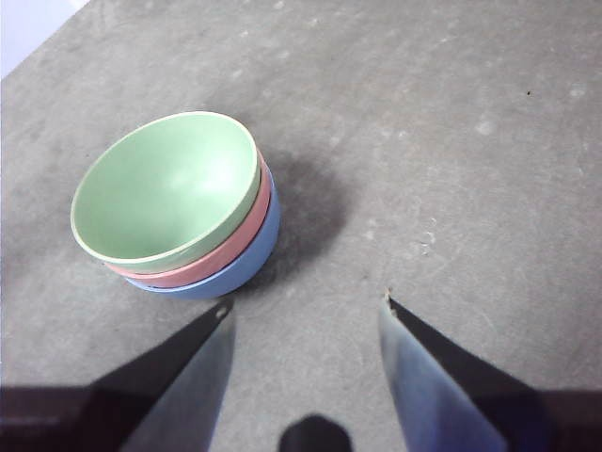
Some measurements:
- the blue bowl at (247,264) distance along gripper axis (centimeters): 18
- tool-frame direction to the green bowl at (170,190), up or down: down
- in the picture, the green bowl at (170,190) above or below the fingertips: above
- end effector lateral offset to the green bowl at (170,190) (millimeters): left: 130
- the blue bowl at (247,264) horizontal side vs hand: left
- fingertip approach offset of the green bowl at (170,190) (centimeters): 27
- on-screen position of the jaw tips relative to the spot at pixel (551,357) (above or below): above
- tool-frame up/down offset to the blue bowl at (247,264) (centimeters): down: 7
